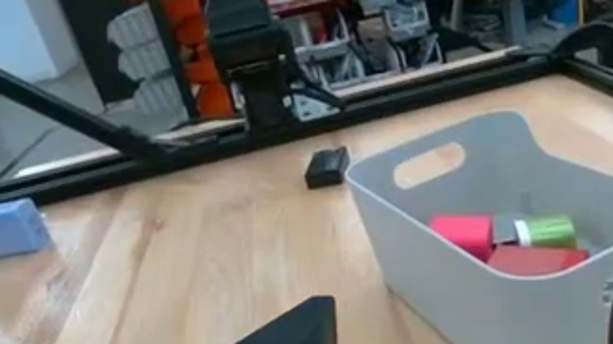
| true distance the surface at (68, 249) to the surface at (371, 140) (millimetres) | 322 |
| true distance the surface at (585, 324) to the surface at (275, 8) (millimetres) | 2336 |
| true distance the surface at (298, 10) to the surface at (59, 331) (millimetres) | 2127 |
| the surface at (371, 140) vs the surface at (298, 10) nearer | surface at (371, 140) |
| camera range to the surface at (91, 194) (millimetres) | 748 |
